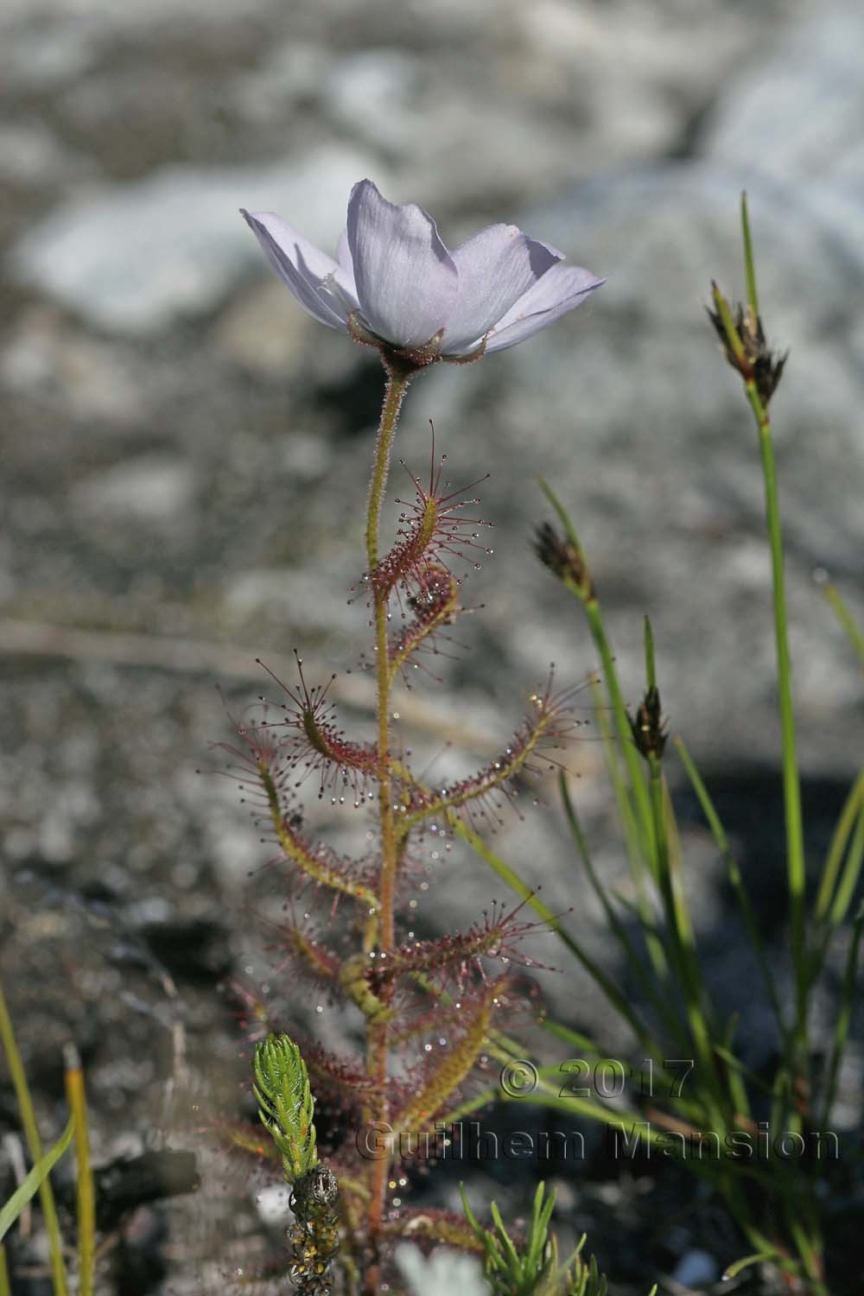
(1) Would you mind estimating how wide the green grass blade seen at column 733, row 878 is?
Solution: 0.2 centimetres
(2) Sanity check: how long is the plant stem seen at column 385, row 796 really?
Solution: 13.1 centimetres
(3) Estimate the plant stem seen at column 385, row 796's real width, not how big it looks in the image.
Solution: 0.2 centimetres
